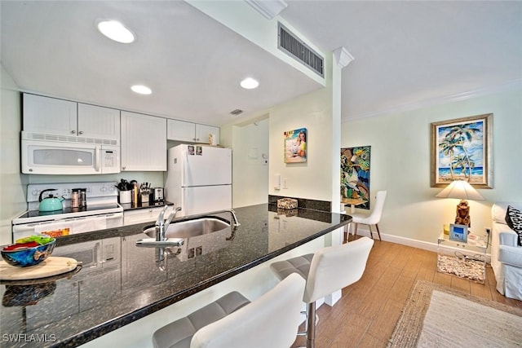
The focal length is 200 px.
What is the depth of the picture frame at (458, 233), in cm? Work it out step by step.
Endpoints: (449, 233), (468, 233)
Actual span ≈ 22.9 cm
Span in the image = 468 - 449 = 19 px
Depth = focal length * actual span / span in the image = 200 * 22.9 / 19 = 241.1 cm
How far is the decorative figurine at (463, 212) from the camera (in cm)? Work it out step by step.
Endpoints: (465, 200), (462, 225)
Actual span ≈ 33.6 cm
Span in the image = sqrt((465 - 462)^2 + (225 - 200)^2) = 25 px
Depth = focal length * actual span / span in the image = 200 * 33.6 / 25 = 268.8 cm
